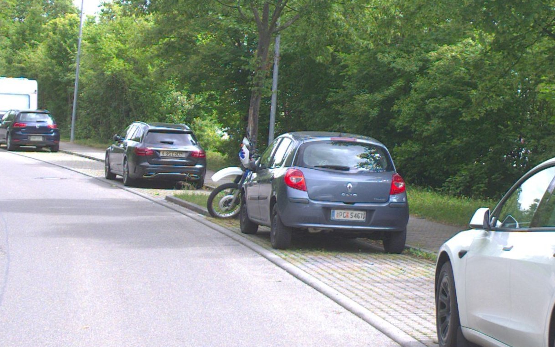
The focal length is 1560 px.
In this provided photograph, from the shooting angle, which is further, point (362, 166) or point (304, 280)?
point (362, 166)

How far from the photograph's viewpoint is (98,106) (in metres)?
62.7

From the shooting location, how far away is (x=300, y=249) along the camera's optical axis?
63.2ft

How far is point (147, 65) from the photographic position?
2208 inches

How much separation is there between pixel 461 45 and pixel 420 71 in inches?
103

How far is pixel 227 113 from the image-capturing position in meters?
48.5

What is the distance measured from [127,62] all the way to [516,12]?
116ft

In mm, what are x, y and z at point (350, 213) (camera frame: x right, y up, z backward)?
(902, -482, -19129)

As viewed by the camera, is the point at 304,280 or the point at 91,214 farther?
the point at 91,214

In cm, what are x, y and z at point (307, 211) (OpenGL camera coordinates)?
(37, -46, -1904)

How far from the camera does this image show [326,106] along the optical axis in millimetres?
39590

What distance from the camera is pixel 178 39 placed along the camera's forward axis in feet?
152

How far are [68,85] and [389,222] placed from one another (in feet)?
163

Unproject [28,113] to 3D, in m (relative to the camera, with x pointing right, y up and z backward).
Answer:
(-8.47, 2.01, -53.02)

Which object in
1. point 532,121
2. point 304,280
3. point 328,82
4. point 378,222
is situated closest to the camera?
point 304,280

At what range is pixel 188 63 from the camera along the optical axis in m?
44.9

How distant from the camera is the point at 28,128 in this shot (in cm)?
5299

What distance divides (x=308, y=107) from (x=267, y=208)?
21649mm

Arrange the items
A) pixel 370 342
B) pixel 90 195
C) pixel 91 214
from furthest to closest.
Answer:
pixel 90 195 → pixel 91 214 → pixel 370 342

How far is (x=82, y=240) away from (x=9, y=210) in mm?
5644

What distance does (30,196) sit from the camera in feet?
99.0

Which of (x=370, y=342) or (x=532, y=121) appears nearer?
(x=370, y=342)

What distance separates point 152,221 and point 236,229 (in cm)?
233
